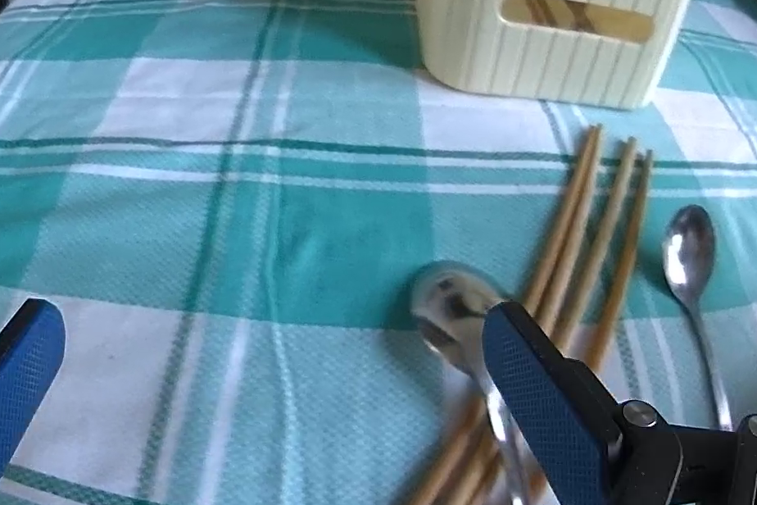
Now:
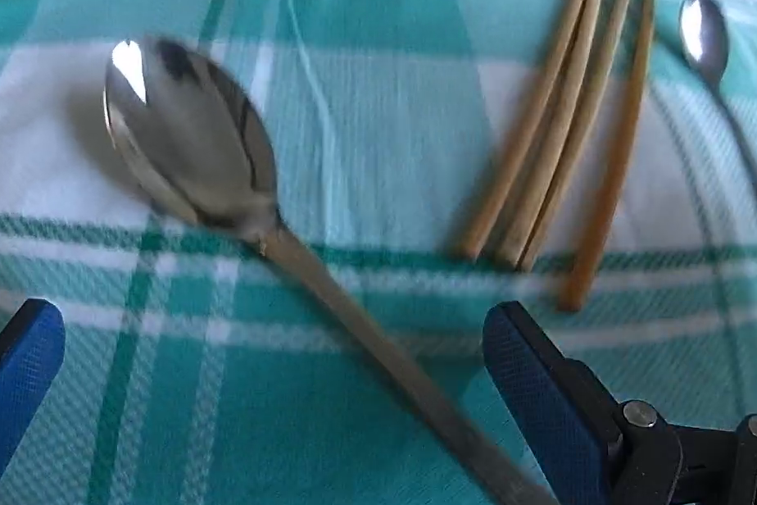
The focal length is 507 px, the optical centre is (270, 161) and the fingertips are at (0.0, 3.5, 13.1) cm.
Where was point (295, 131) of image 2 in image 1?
[263, 417]
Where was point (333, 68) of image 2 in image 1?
[302, 347]
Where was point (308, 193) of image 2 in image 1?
[269, 477]
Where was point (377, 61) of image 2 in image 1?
[345, 337]
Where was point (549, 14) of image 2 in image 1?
[529, 251]
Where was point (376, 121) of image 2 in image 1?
[335, 407]
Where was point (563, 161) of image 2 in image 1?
[498, 452]
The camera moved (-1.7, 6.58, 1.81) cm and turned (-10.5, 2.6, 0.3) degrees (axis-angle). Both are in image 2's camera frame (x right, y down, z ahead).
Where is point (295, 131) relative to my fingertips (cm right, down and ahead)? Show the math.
Match in image 1: (263, 417)
Lens distortion: too large to triangulate
Depth ≈ 15.1 cm
Right of the camera = (x - centre x) × depth / focal length = (295 - 270) × 15.1 / 507 = 0.7 cm
Down from the camera = (y - centre y) × depth / focal length = (131 - 161) × 15.1 / 507 = -0.9 cm
From the fingertips = (right, down, depth) - fingertips = (0.7, -0.9, 15.1) - (0.0, 3.5, 13.1) = (0.7, -4.4, 2.0) cm
Between the fingers? no
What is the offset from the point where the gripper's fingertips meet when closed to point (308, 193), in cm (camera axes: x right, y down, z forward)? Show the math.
Match in image 1: (269, 477)
Lens distortion: too large to triangulate
Depth ≈ 13.8 cm
Right of the camera = (x - centre x) × depth / focal length = (308 - 270) × 13.8 / 507 = 1.0 cm
Down from the camera = (y - centre y) × depth / focal length = (193 - 161) × 13.8 / 507 = 0.9 cm
From the fingertips = (right, down, depth) - fingertips = (1.0, 0.9, 13.8) - (0.0, 3.5, 13.1) = (1.0, -2.6, 0.7) cm
Between the fingers? no
